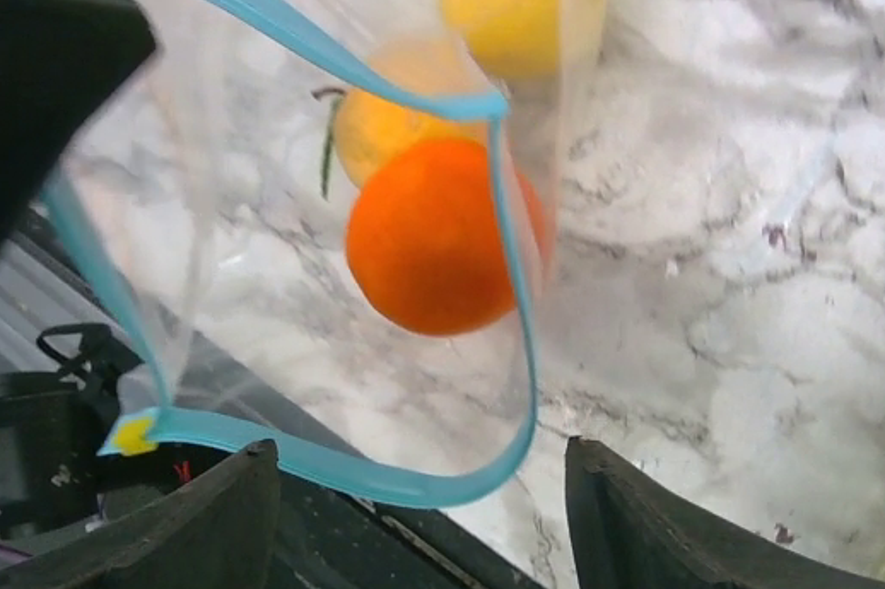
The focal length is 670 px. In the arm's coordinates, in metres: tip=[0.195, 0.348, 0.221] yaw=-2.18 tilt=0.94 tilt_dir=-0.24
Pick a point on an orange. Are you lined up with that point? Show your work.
Orange: pixel (424, 250)
Going straight down, the gripper lands at: (624, 402)
Offset right in the image ~ -0.039 m
Offset up in the image ~ 0.059 m
Image right, in the arm's axes = (cos(yaw), sin(yaw)) = (cos(-2.18), sin(-2.18)) = (-0.572, -0.820)
Image up, in the arm's axes = (-sin(yaw), cos(yaw)) = (0.820, -0.572)
Move = offset right * image right + offset up * image up = -0.039 * (-0.572, -0.820) + 0.059 * (0.820, -0.572) = (0.071, -0.002) m
Goal = tip + move = (0.195, 0.348) + (0.071, -0.002) = (0.266, 0.346) m
Distance to move = sqrt(0.071**2 + (-0.002)**2) = 0.071 m
Lined up (within 0.02 m)? 0.071 >= 0.02, so no
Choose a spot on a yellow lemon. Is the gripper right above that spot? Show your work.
Yellow lemon: pixel (504, 2)
Going straight down, the gripper lands at: (624, 402)
Offset right in the image ~ -0.029 m
Offset up in the image ~ 0.167 m
Image right, in the arm's axes = (cos(yaw), sin(yaw)) = (cos(-2.18), sin(-2.18)) = (-0.572, -0.820)
Image up, in the arm's axes = (-sin(yaw), cos(yaw)) = (0.820, -0.572)
Move = offset right * image right + offset up * image up = -0.029 * (-0.572, -0.820) + 0.167 * (0.820, -0.572) = (0.154, -0.072) m
Goal = tip + move = (0.195, 0.348) + (0.154, -0.072) = (0.349, 0.276) m
Distance to move = sqrt(0.154**2 + (-0.072)**2) = 0.170 m
Lined up (within 0.02 m)? 0.170 >= 0.02, so no
